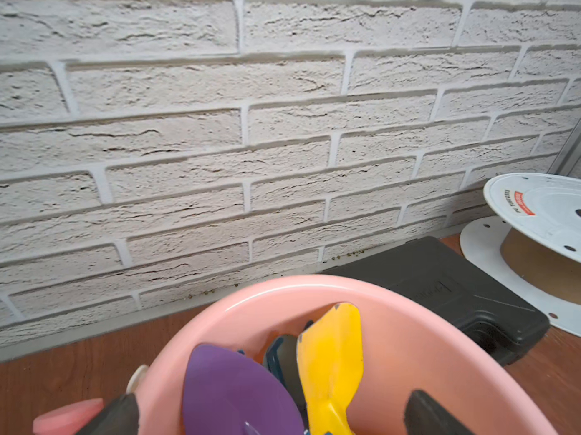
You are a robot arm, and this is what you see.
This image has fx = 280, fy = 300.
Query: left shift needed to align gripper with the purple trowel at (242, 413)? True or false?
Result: True
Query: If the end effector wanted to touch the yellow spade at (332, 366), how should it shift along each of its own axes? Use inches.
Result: 1.6 in right, 2.6 in down and 2.8 in forward
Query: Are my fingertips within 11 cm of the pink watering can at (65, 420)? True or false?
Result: False
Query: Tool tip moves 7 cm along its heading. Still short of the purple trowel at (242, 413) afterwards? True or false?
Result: False
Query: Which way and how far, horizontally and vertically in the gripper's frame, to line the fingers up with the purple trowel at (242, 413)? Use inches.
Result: 0.7 in left and 2.8 in down
